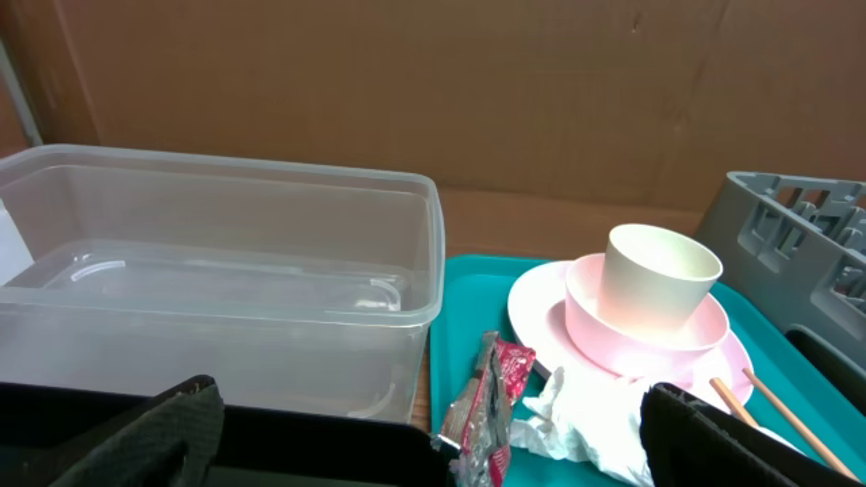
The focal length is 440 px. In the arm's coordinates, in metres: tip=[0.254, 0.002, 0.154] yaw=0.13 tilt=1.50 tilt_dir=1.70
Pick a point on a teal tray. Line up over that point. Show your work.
Teal tray: pixel (482, 276)
Spot straight below the gripper: below the picture
Error right in the picture ≈ 0.063 m
Error up in the picture ≈ 0.291 m
Picture right, in the arm's axes = (cos(yaw), sin(yaw)) = (cos(0.13), sin(0.13)) = (0.992, 0.130)
Picture up, in the arm's axes = (-sin(yaw), cos(yaw)) = (-0.130, 0.992)
Move = error right × picture right + error up × picture up = 0.063 × (0.992, 0.130) + 0.291 × (-0.130, 0.992) = (0.025, 0.297) m
Goal = tip + move = (0.254, 0.002) + (0.025, 0.297) = (0.279, 0.299) m
Distance to move = √(0.025² + 0.297²) = 0.298 m
Already lined up (within 0.02 m)? 0.298 ≥ 0.02, so no
